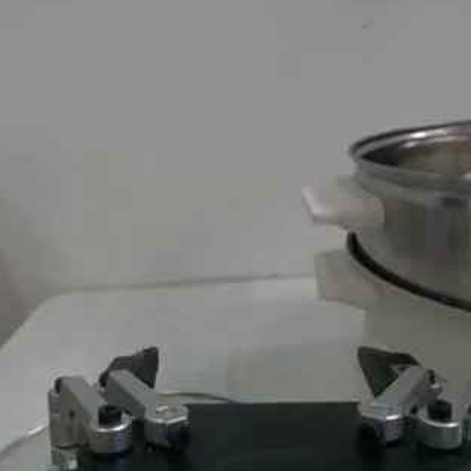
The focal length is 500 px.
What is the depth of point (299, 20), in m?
0.612
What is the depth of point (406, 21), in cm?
60.8
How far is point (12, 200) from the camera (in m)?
0.696
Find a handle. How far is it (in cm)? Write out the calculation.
Position in the image: (341, 205)
Edge pixels: (309, 213), (377, 198)
Apparent size = sqrt((377 - 309)^2 + (213 - 198)^2) = 70 px
Real size: about 4.3 cm
Depth = focal length * real size / apparent size = 500 * 4.3 / 70 = 30.7 cm
